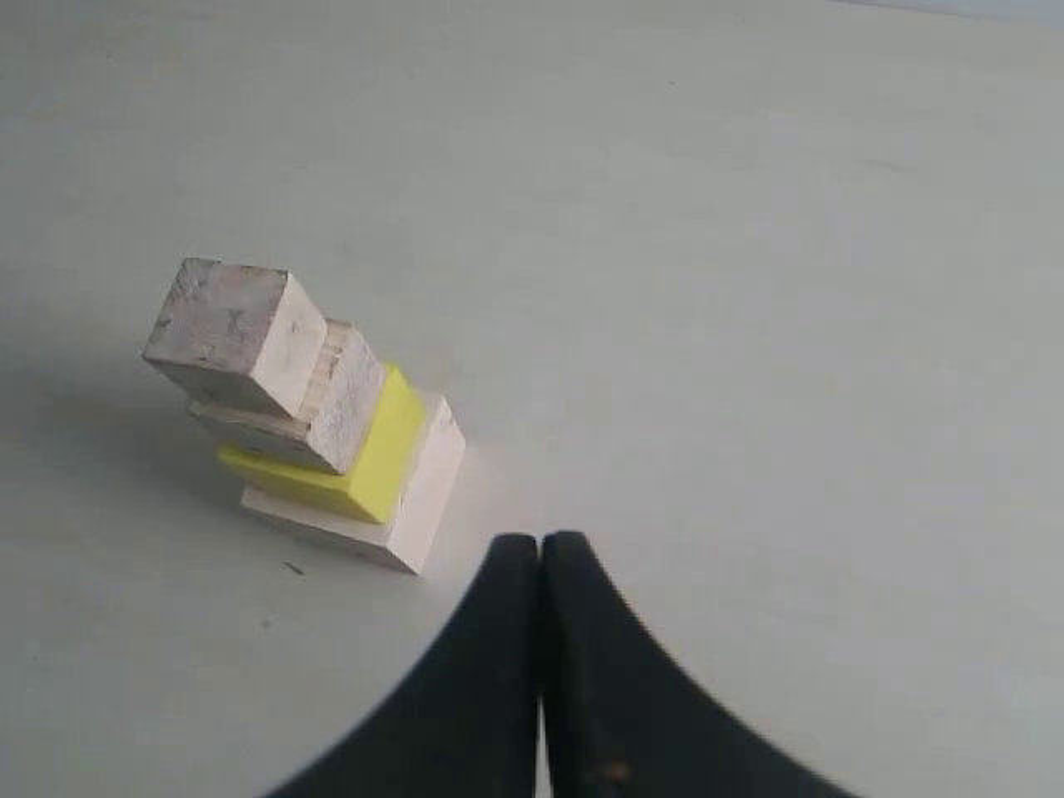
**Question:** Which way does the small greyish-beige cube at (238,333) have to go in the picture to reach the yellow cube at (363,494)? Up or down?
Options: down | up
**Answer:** down

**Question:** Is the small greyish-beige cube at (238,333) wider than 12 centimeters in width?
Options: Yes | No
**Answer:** No

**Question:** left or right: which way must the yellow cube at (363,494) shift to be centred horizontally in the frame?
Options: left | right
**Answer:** right

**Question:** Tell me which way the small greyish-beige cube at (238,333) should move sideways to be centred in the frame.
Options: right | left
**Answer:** right

